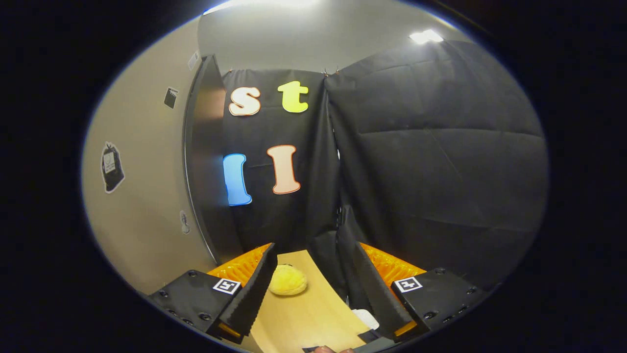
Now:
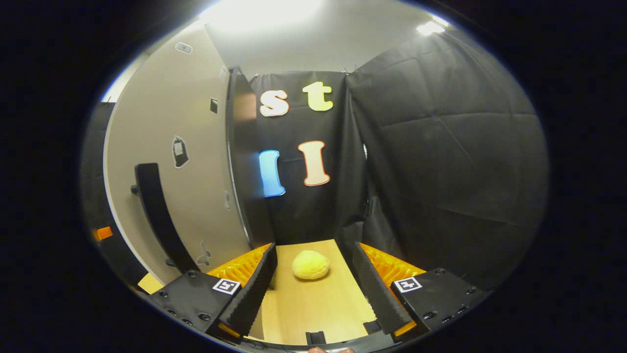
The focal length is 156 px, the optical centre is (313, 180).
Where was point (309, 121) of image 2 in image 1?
[281, 123]
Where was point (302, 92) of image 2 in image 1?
[277, 91]
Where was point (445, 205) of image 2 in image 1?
[427, 216]
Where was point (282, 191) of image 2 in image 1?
[248, 200]
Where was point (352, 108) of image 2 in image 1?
[328, 111]
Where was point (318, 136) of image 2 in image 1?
[289, 140]
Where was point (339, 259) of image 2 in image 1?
[316, 272]
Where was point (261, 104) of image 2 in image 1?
[231, 101]
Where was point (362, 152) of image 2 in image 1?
[336, 158]
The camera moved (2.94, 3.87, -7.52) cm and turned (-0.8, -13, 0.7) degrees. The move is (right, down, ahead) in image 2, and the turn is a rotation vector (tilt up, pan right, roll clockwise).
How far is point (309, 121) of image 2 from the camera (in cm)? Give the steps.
Match in image 1: (281, 123)
Lens distortion: too large to triangulate
Estimated depth ≈ 95.6 cm
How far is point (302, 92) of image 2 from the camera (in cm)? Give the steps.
Match in image 1: (277, 91)
Lens distortion: too large to triangulate
Estimated depth ≈ 91.9 cm
